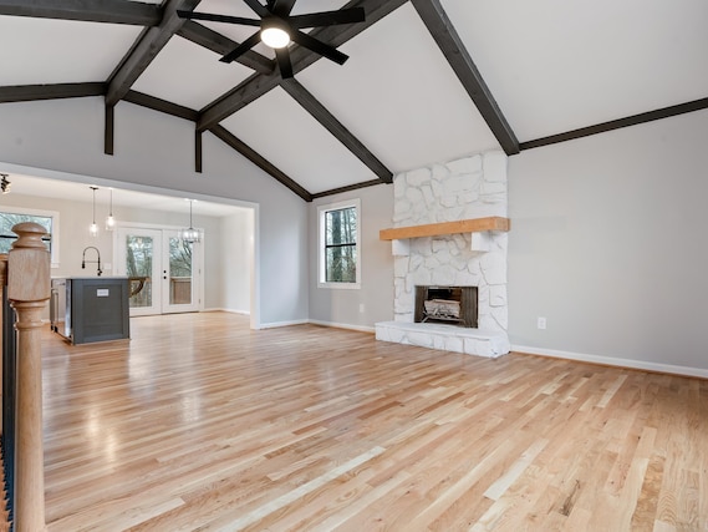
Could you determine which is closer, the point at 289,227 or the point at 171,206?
the point at 289,227

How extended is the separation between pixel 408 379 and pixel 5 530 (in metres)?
2.71

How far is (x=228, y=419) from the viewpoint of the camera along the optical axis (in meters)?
2.45

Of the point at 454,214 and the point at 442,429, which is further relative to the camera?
the point at 454,214

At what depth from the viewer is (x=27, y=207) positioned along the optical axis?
701 cm

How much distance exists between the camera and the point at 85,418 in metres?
2.47

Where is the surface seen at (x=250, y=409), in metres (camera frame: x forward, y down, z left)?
(2.62, 0.99, 0.72)

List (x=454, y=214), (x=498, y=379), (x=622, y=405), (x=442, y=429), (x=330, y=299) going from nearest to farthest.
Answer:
(x=442, y=429) → (x=622, y=405) → (x=498, y=379) → (x=454, y=214) → (x=330, y=299)

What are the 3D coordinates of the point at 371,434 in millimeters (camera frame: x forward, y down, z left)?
(2228, 984, -101)

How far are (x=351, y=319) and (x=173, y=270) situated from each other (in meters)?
5.13

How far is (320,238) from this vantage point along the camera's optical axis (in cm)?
692

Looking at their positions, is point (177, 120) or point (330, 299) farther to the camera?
point (330, 299)

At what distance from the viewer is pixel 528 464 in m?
1.90

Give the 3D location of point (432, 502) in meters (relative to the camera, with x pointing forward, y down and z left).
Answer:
(1.59, 0.99, -0.33)

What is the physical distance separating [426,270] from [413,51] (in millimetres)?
2725

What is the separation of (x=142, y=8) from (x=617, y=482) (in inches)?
183

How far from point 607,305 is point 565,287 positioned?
0.42 meters

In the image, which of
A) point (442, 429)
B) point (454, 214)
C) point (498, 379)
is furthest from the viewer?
point (454, 214)

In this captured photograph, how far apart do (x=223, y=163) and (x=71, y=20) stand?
2.87 metres

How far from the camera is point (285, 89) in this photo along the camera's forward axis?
467 centimetres

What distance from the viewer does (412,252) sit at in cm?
550

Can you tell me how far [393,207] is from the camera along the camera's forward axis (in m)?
5.75

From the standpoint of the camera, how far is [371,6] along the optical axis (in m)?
3.26
